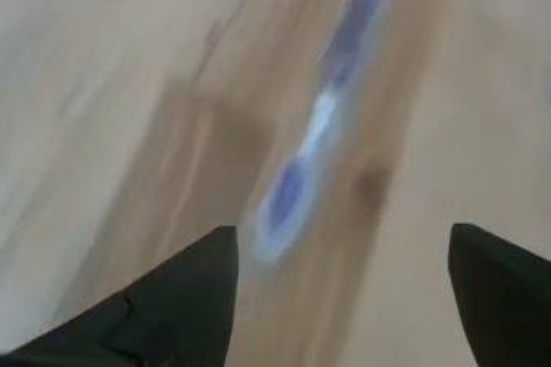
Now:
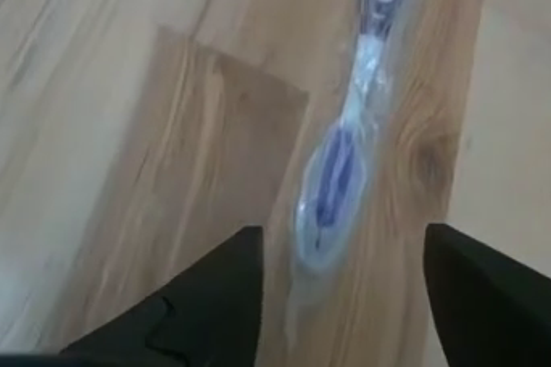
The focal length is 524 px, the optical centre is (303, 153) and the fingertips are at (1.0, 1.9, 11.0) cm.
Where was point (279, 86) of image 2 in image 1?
[254, 126]
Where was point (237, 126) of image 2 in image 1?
[217, 158]
